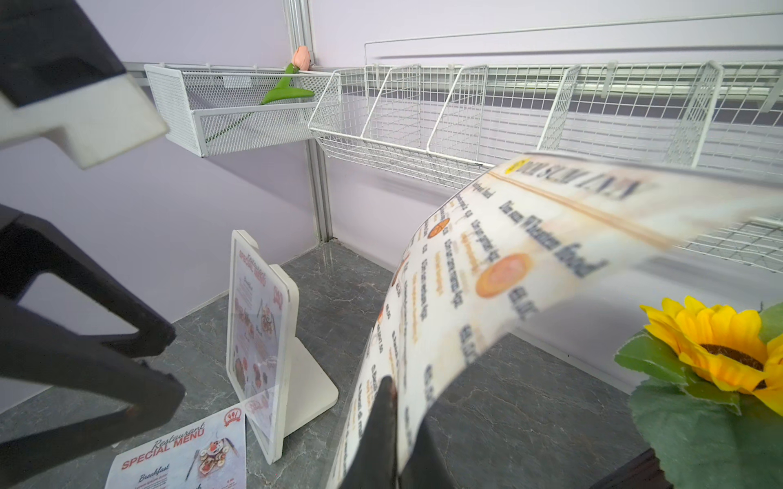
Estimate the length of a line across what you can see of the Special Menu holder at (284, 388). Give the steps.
Physical span ≈ 23.2 cm
Opposite edges: (231, 250), (299, 427)
Apparent span = √((299 - 231)² + (427 - 250)²) = 190 px
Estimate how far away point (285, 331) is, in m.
0.261
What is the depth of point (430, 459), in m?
0.062
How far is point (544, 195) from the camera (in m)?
0.077
